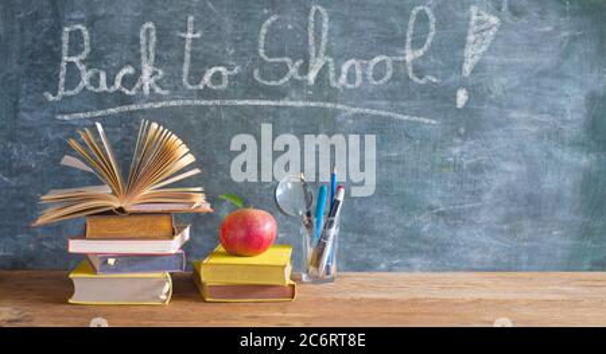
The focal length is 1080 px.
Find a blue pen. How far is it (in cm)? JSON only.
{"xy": [319, 213], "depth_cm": 155.7}
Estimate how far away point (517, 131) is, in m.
1.674
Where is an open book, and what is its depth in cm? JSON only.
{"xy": [139, 182], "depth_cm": 146.4}
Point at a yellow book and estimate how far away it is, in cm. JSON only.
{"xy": [119, 287], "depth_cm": 143.7}
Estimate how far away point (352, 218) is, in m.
1.678
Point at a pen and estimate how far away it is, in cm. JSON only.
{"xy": [327, 233], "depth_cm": 154.4}
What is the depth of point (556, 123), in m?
1.676
